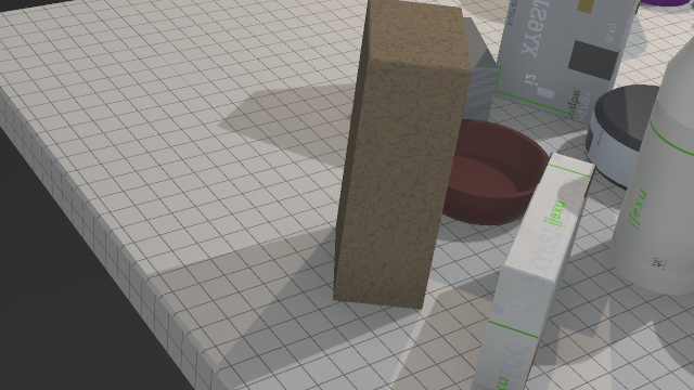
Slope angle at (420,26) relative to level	0 degrees
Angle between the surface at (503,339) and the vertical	0 degrees
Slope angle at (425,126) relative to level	90 degrees
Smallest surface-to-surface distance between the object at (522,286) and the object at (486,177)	2.5 cm
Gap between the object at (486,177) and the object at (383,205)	1.9 cm
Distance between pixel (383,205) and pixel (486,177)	14.9 cm
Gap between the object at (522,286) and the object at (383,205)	3.6 cm
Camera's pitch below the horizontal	35 degrees
